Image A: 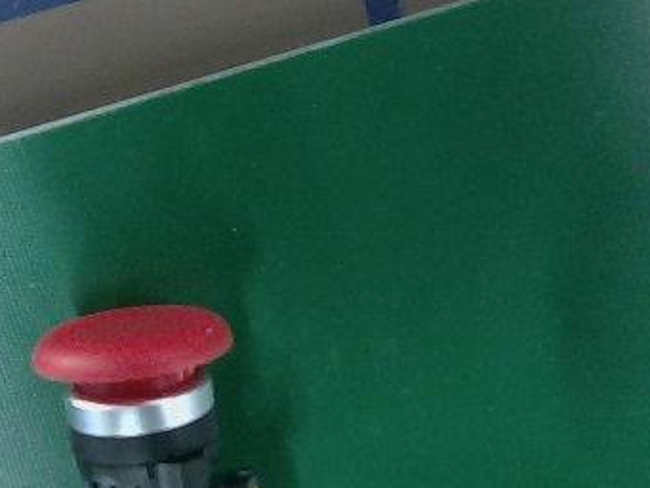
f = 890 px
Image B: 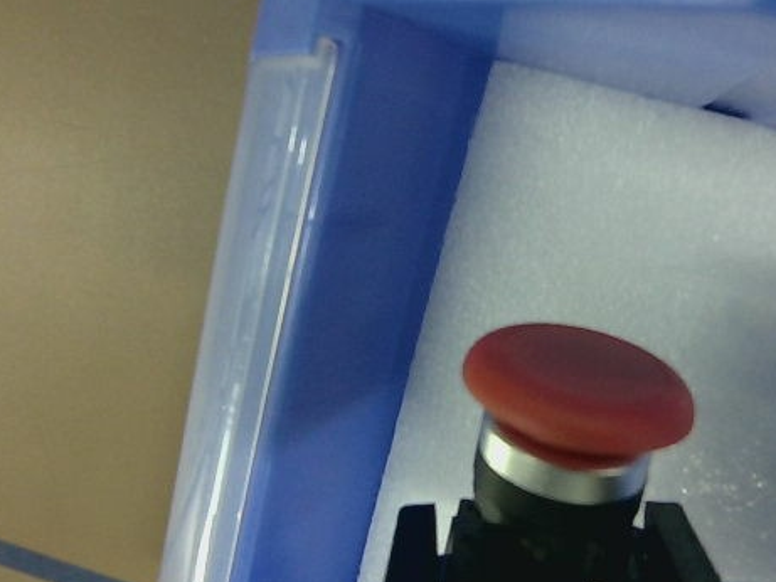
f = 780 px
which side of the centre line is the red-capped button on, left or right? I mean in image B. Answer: right
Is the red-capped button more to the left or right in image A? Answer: left
